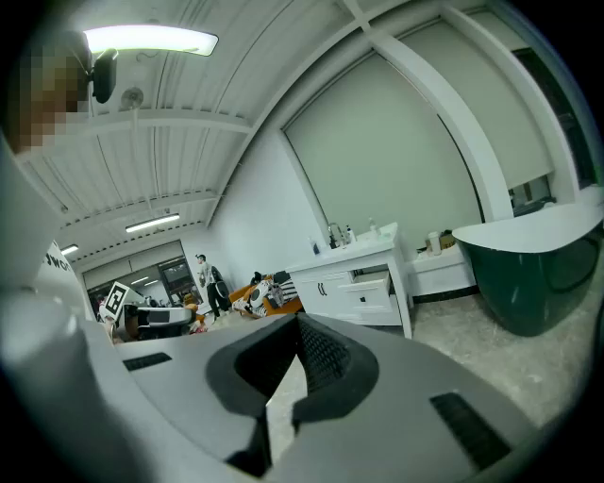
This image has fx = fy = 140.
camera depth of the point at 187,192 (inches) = 98
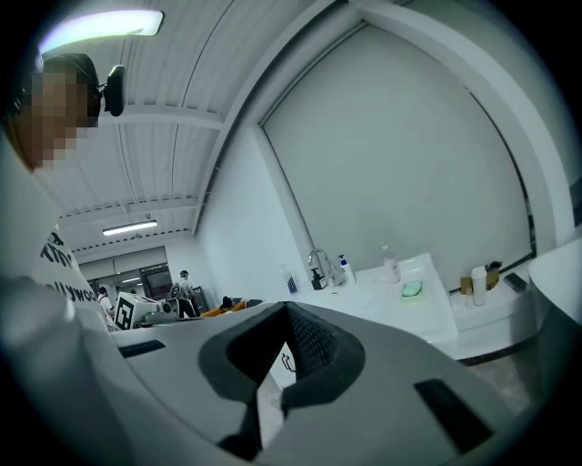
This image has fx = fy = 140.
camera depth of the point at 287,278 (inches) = 39
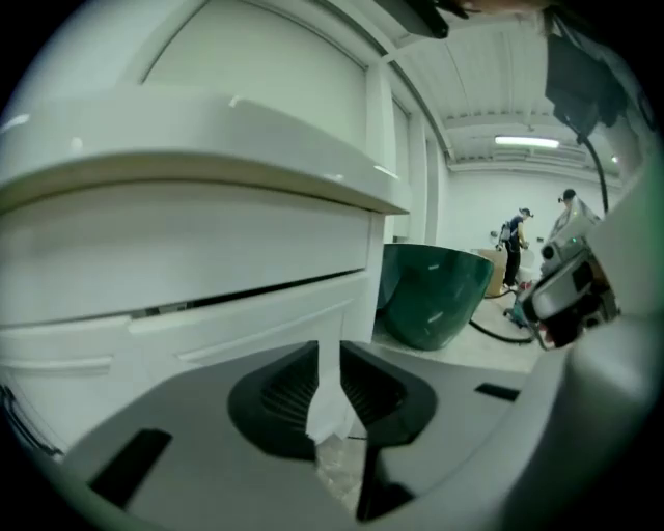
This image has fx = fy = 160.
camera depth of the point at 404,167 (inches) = 65
